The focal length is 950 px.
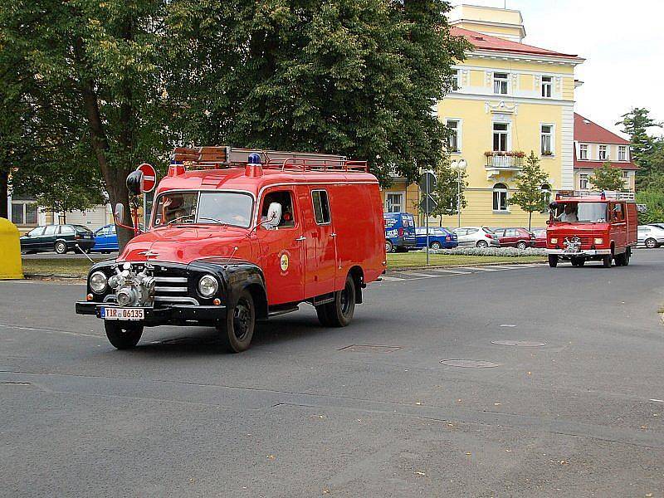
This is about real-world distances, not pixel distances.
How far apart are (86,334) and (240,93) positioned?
16.4 m

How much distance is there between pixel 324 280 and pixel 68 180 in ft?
90.9

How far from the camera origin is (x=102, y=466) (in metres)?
6.59

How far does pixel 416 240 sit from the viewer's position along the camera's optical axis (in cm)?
5391

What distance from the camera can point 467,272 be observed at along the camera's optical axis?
33.1 metres

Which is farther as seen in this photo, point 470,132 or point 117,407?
point 470,132

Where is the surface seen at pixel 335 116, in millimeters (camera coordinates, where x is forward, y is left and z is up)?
(30234, -119, 4204)

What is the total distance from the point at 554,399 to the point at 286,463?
12.0 feet

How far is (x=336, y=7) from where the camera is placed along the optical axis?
1139 inches

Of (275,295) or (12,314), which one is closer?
(275,295)

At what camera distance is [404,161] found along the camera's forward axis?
33.1m

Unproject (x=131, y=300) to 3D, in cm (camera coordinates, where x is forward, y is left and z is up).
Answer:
(1191, 251, -65)

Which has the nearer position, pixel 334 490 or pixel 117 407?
pixel 334 490

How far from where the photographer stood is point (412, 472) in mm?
6457

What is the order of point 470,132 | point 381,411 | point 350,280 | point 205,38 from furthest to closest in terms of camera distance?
point 470,132 > point 205,38 > point 350,280 > point 381,411

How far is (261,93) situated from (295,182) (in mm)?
14314

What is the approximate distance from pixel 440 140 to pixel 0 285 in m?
17.5

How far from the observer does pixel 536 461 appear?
22.3 ft

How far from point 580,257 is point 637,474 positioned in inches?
1244

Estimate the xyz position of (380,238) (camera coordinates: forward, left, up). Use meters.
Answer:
(17.78, -0.91, 0.19)

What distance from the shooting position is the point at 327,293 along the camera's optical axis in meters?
15.5

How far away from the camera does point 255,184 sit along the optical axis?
13.9m

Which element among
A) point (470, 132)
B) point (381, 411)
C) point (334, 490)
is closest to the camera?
point (334, 490)
